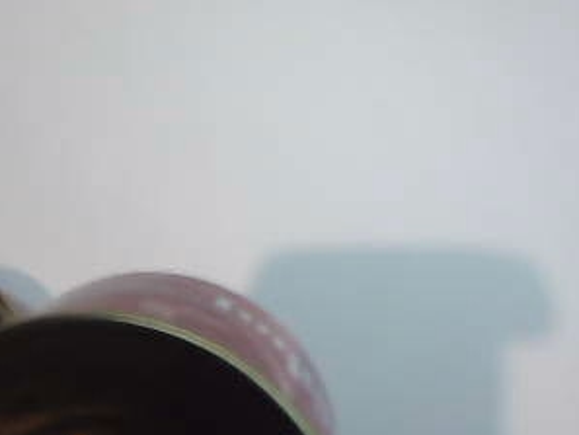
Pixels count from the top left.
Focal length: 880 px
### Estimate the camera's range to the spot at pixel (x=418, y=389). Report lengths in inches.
10.5 inches

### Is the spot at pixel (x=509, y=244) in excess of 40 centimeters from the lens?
no

